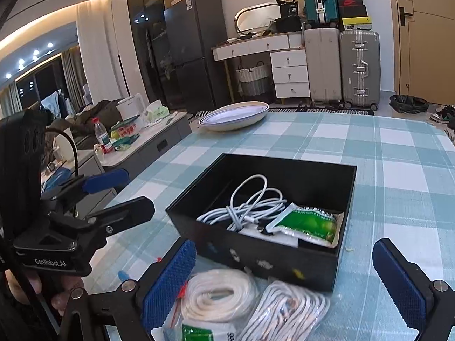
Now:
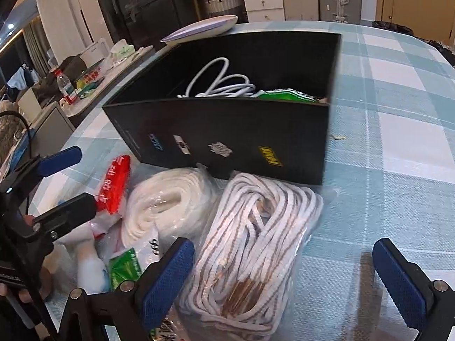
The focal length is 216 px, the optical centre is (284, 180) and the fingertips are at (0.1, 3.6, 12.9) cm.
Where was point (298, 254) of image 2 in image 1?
[309, 334]
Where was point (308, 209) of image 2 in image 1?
[319, 309]
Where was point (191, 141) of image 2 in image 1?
[241, 254]
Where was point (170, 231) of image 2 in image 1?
[227, 315]
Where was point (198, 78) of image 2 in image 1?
[241, 188]
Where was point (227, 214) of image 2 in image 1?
[265, 308]
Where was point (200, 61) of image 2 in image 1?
[242, 171]
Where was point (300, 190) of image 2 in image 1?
[315, 295]
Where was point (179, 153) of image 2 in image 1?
[231, 258]
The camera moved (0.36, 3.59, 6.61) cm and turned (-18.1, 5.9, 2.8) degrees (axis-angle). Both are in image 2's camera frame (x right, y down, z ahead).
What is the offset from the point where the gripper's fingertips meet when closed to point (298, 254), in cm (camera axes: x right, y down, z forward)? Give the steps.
Match in image 1: (309, 334)
Lens distortion: too large to triangulate
Depth: about 12.3 cm
Right of the camera: about 0.8 cm
Down from the camera: about 4.4 cm
From the fingertips = (right, down, depth) - fingertips = (0.8, 4.4, 12.3) - (0.1, 3.6, 12.9) = (0.7, 0.8, -0.6) cm
If I closed now, would that point be between the fingertips? yes
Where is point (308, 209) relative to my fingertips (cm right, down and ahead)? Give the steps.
Match in image 1: (319, 309)
Lens distortion: too large to triangulate
Depth: about 11.7 cm
Right of the camera = (x - centre x) * depth / focal length = (308 - 284) * 11.7 / 216 = 1.3 cm
Down from the camera = (y - centre y) * depth / focal length = (209 - 180) * 11.7 / 216 = 1.6 cm
From the fingertips = (right, down, depth) - fingertips = (1.3, 1.6, 11.7) - (0.1, 3.6, 12.9) = (1.2, -2.0, -1.2) cm
If I closed now, would that point be between the fingertips? no
